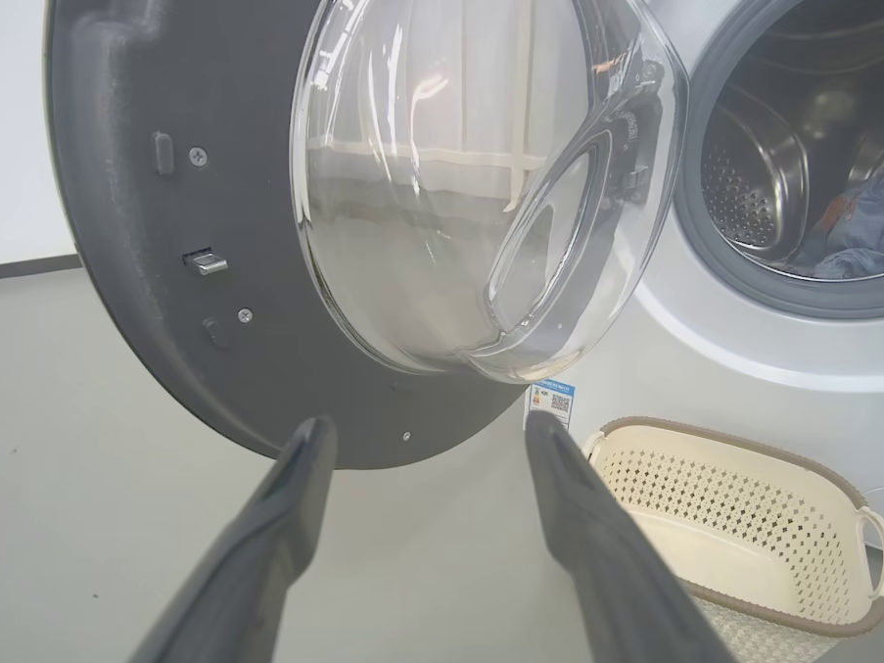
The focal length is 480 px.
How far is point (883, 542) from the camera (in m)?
0.43
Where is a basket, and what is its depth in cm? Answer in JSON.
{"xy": [751, 517], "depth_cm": 56.4}
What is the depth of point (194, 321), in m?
0.20
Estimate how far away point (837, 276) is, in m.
0.52
